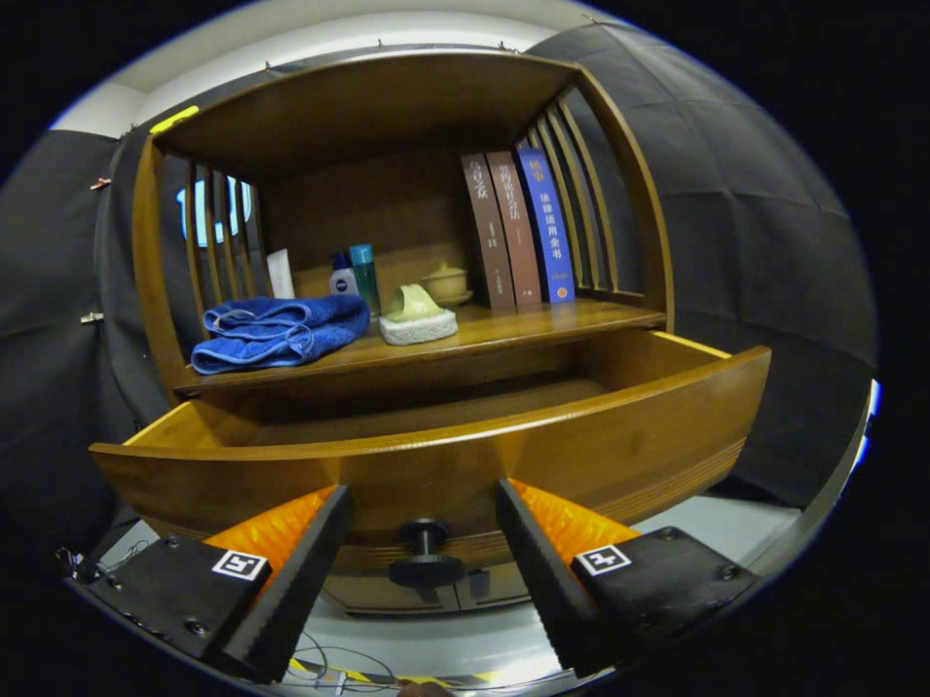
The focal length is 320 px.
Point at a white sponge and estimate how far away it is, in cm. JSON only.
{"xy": [433, 328], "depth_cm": 29.4}
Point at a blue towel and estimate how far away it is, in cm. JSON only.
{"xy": [273, 330], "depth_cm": 30.9}
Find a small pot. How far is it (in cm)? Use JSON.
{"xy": [441, 281], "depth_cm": 48.0}
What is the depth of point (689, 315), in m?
0.633
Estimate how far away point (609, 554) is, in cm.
6.1
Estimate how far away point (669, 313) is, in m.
0.244
